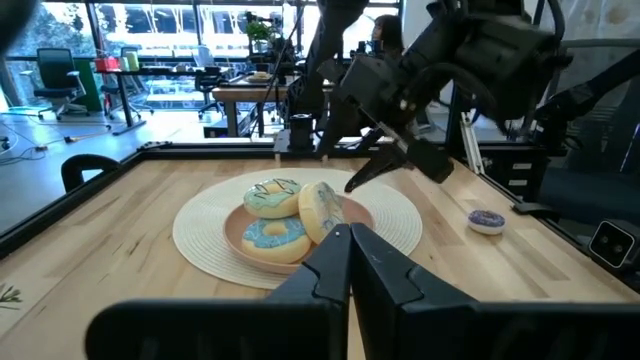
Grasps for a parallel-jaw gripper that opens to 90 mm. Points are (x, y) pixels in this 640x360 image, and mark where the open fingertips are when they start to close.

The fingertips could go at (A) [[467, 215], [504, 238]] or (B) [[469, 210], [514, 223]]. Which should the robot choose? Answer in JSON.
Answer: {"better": "A", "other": "misses"}

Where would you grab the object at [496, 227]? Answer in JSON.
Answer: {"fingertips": [[460, 219], [511, 232]]}

